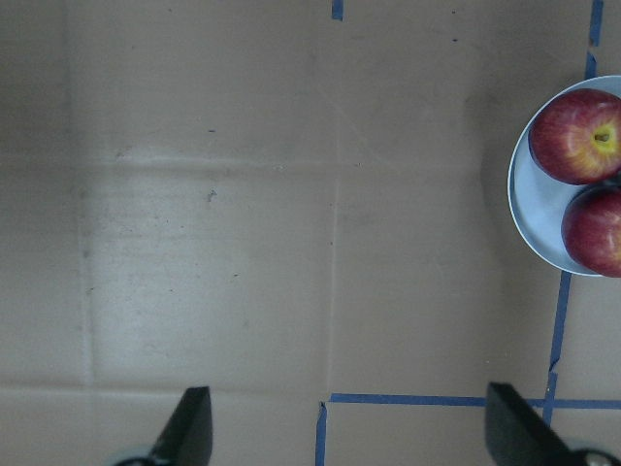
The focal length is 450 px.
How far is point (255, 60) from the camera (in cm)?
41.5
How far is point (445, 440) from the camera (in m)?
0.48
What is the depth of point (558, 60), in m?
0.41
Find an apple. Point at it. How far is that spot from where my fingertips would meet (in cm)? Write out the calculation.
Where the fingertips would meet: at (345, 395), depth ≈ 16.0 cm
Apple: at (574, 135), depth ≈ 35.5 cm
Forward = object depth − fingertip depth = 35.5 − 16.0 = 19.5 cm
Right of the fingertips ≈ 19.5 cm
Down from the fingertips ≈ -13.5 cm
Total distance = √(forward² + right² + down²) = √(19.5² + 19.5² + (-13.5)²) = 30.7 cm
